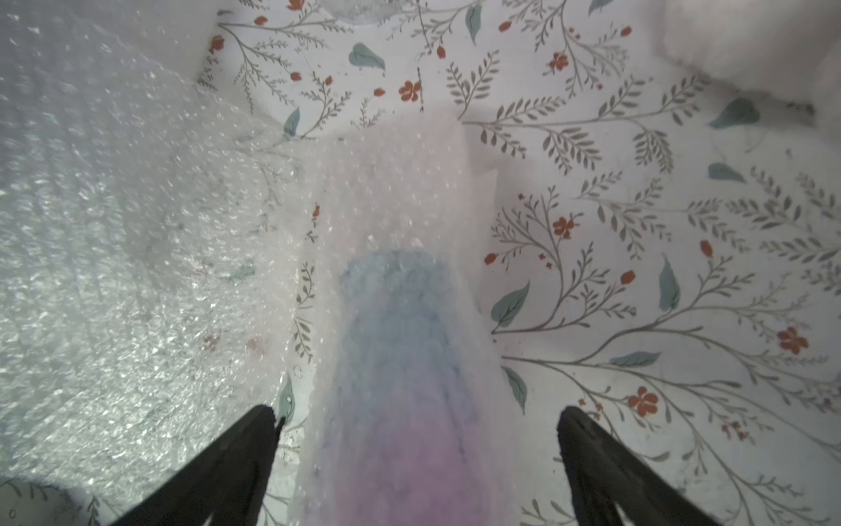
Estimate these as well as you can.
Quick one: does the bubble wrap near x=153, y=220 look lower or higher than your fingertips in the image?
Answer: Higher
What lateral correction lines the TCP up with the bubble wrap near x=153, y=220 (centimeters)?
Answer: Left 20.4 cm
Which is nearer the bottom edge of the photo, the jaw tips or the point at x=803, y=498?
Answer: The point at x=803, y=498
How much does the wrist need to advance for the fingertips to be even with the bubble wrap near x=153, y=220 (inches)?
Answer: About 5.9 in
